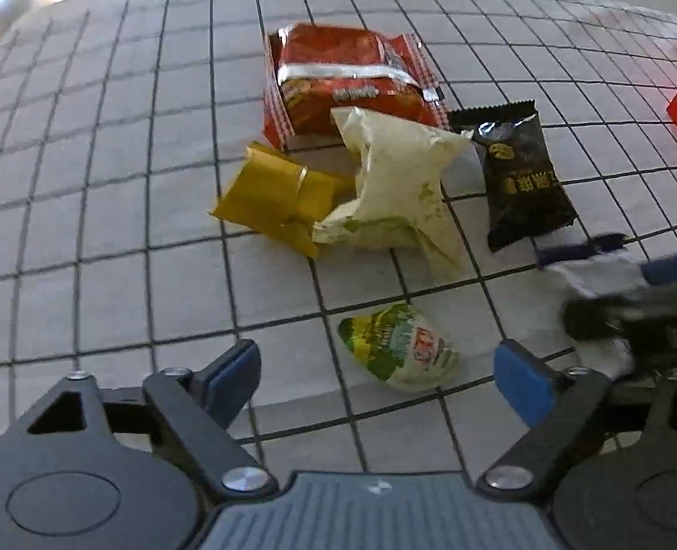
Query: how far between pixel column 600, row 90 and the checked bench at column 82, row 199
(Unit: mm) Roughly is fine.
Result: 381
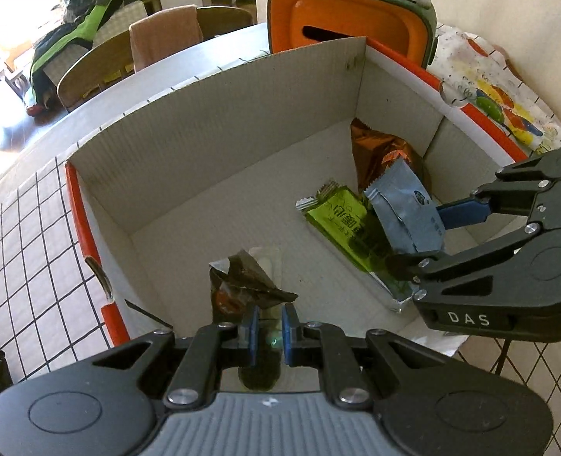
Query: how far between the dark brown snack packet at column 239, row 285 and the white cardboard box at column 202, row 145
(Unit: mm) Roughly is fine.
Result: 119
